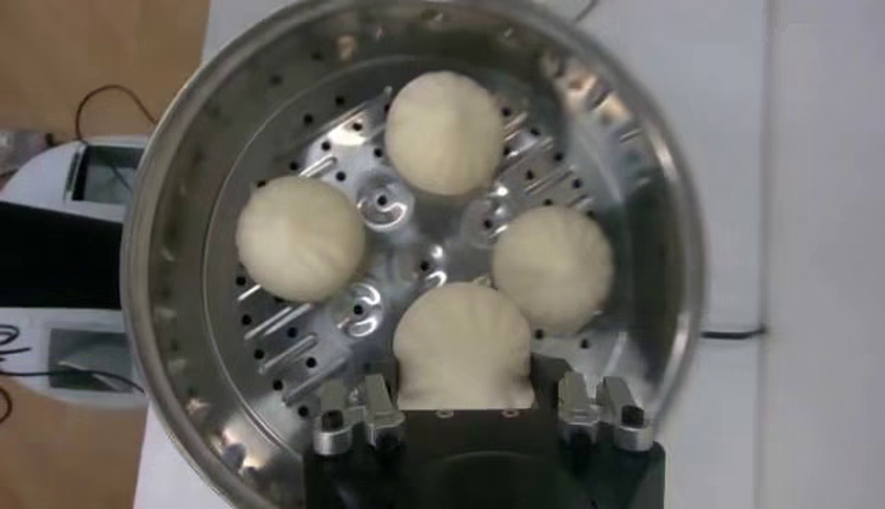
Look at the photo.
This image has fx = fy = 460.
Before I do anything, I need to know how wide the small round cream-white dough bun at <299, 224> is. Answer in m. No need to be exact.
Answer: 0.07 m
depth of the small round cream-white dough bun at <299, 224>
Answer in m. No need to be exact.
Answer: 0.25 m
